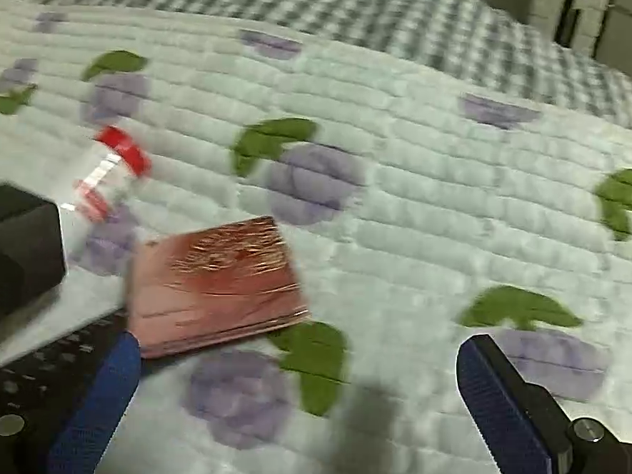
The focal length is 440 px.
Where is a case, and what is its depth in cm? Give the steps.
Pixel: (213, 289)
Edge pixels: (127, 306), (293, 265)
Size in pixels = √((293 − 127)² + (306 − 265)²) = 171 px
Actual size ≈ 6.9 cm
Depth = focal length × actual size / size in pixels = 440 × 6.9 / 171 = 17.8 cm
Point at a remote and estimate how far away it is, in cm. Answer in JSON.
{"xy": [42, 378], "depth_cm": 14.9}
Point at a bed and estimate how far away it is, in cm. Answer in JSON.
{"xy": [443, 178], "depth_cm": 20.4}
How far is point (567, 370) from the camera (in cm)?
13.0
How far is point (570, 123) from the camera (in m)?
0.205
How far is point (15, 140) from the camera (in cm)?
24.5
